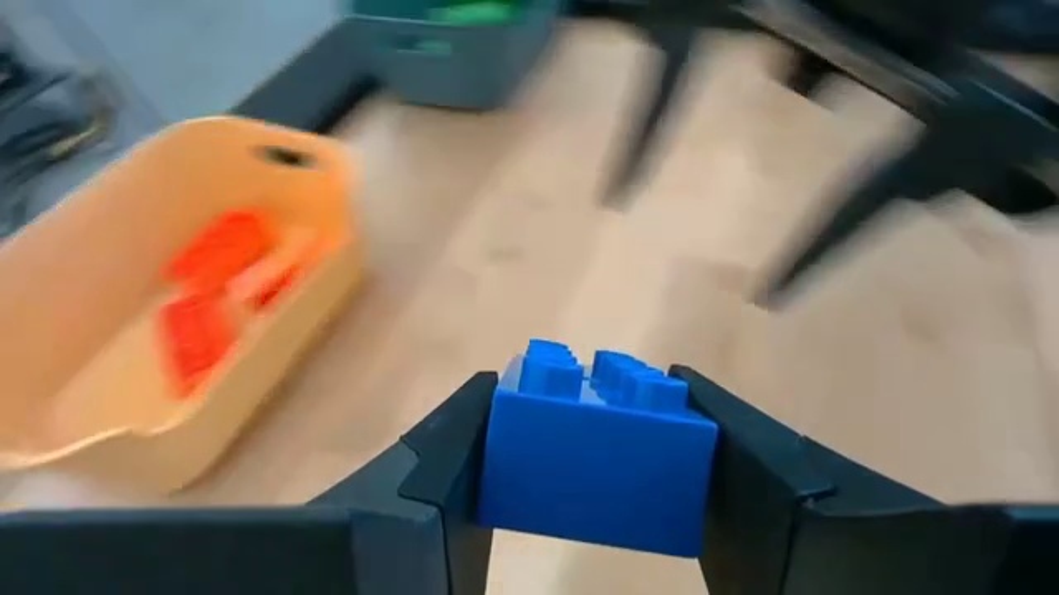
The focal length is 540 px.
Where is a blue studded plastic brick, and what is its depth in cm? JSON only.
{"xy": [601, 445], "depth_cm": 7.7}
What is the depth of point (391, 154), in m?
0.420
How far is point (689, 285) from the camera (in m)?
0.310
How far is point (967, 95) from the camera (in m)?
0.144
